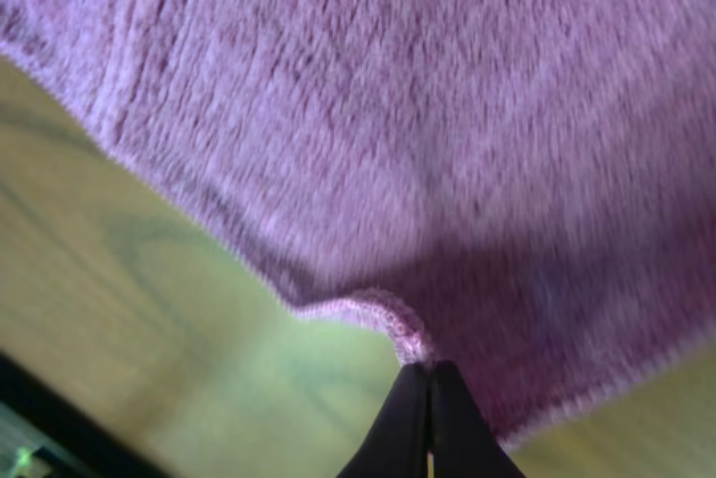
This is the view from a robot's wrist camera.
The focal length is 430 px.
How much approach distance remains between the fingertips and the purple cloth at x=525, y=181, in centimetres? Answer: approx. 3.7 cm
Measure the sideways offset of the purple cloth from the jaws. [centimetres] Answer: right 2.8 cm
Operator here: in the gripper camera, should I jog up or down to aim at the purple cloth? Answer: up
